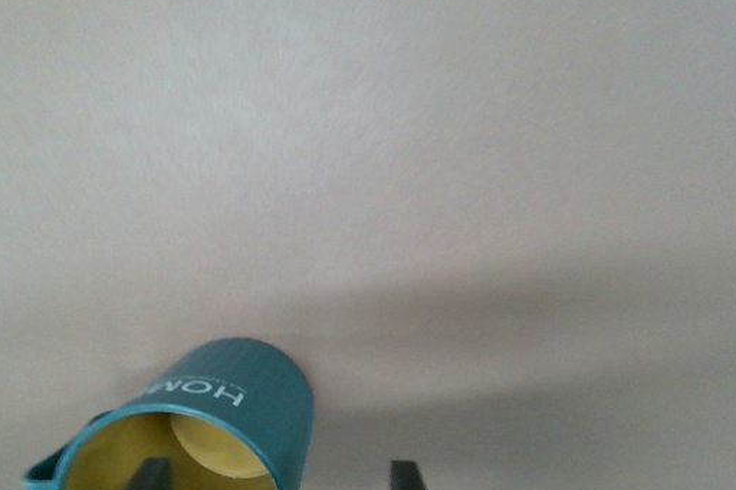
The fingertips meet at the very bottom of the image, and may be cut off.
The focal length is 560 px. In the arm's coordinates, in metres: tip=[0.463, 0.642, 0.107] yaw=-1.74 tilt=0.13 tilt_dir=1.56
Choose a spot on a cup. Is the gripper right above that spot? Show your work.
Cup: at (229, 414)
Going straight down, the gripper lands at: (325, 376)
Error right in the image ≈ -0.023 m
Error up in the image ≈ 0.012 m (measured in the arm's xy plane; from this camera angle, the point appears below the landing spot)
Image right, in the arm's axes = (cos(yaw), sin(yaw)) = (cos(-1.74), sin(-1.74)) = (-0.168, -0.986)
Image up, in the arm's axes = (-sin(yaw), cos(yaw)) = (0.986, -0.168)
Move = error right · image right + error up · image up = -0.023 · (-0.168, -0.986) + 0.012 · (0.986, -0.168) = (0.016, 0.021) m
Target = tip + move = (0.463, 0.642) + (0.016, 0.021) = (0.479, 0.663) m
Length of the move = √(0.016² + 0.021²) = 0.026 m
Lined up (within 0.02 m)? 0.026 ≥ 0.02, so no
